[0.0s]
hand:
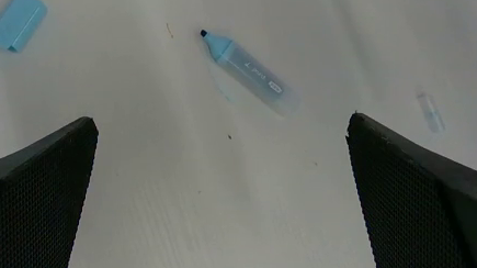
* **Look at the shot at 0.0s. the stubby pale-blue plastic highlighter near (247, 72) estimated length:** 0.105 m.
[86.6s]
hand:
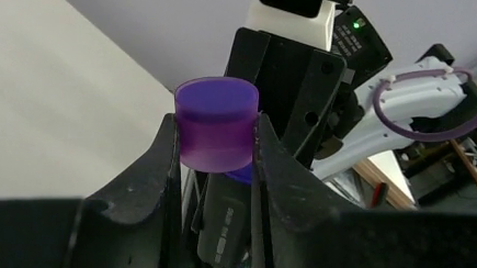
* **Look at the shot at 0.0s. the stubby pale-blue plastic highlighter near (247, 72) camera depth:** 0.365 m.
